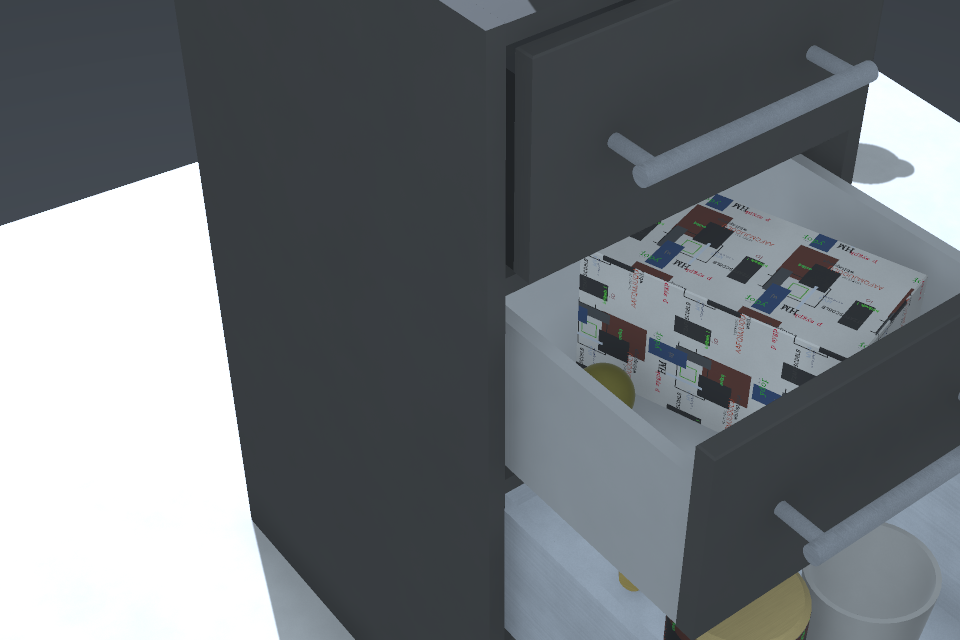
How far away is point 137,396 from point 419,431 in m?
0.507

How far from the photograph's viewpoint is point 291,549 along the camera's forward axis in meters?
1.154

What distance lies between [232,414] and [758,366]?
0.600 m

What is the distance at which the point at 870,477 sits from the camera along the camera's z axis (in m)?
0.779

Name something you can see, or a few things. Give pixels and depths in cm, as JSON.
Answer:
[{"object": "box", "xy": [734, 308], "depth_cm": 80.5}]

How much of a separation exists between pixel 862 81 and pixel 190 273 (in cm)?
82.2

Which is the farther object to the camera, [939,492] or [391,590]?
[391,590]

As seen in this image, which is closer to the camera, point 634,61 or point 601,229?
point 634,61

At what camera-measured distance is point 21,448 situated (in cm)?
126.9

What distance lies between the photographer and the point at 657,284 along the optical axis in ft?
2.713

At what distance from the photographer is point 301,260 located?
918mm

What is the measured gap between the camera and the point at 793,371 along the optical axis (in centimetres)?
80.1

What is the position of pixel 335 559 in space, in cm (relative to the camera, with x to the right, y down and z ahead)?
(-10.0, 16.6, 108.2)

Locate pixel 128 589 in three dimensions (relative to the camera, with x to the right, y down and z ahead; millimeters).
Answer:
(-260, 199, 1154)

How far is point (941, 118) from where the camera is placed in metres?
1.635

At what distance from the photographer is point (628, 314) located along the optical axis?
0.853 m

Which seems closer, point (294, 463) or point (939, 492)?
point (939, 492)

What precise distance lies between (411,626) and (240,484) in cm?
27.5
